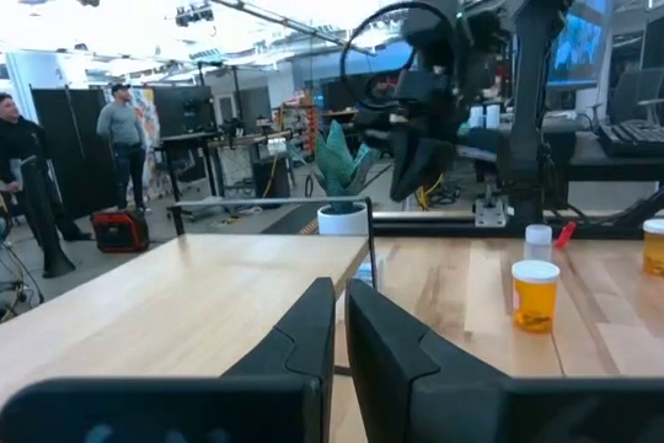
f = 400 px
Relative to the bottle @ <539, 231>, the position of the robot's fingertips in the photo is lower.
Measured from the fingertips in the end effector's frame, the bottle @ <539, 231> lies 0.262 m right, 0.108 m down and 0.333 m forward.
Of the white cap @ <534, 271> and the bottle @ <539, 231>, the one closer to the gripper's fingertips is the white cap.
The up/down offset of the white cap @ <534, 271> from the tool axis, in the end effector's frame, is 0.107 m down.
